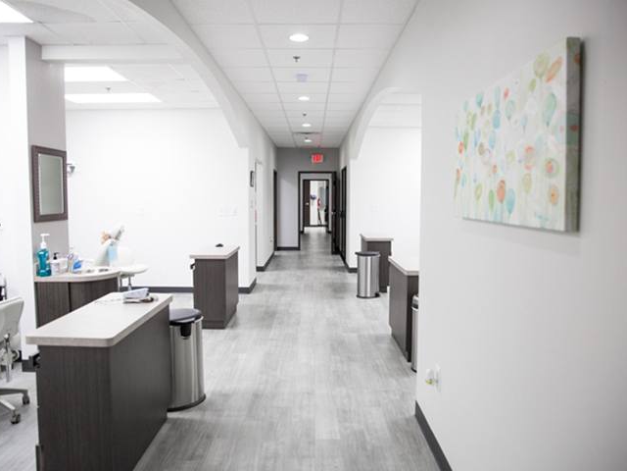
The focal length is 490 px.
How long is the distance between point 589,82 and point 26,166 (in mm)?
3939

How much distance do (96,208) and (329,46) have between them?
4.70 metres

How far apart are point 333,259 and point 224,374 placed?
7.43m

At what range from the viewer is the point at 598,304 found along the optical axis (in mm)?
1151

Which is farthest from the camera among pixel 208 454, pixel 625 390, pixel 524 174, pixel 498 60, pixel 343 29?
pixel 343 29

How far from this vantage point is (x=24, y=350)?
4015 millimetres

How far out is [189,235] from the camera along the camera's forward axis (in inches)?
288

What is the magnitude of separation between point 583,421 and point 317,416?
2.15 meters

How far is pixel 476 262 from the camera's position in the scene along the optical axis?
2.03 m

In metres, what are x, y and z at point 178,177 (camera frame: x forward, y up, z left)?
(7.22, 0.86, 1.98)

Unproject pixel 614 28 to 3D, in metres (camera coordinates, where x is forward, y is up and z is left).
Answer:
(1.10, 0.46, -0.67)

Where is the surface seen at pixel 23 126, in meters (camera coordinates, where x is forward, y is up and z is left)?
(3.82, 0.85, 2.26)

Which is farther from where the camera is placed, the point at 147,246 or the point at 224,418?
the point at 147,246

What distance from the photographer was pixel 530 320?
1509 millimetres

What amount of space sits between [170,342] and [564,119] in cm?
266

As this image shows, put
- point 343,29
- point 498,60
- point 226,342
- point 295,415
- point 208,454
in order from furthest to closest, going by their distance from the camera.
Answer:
1. point 226,342
2. point 343,29
3. point 295,415
4. point 208,454
5. point 498,60

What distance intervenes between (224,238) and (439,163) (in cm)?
504

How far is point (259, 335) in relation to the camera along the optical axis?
5.05 m

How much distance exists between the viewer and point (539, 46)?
1453mm

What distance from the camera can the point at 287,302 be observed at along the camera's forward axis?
21.8ft

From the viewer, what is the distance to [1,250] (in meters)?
4.21

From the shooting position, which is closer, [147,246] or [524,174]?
[524,174]

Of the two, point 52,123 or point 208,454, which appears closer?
point 208,454
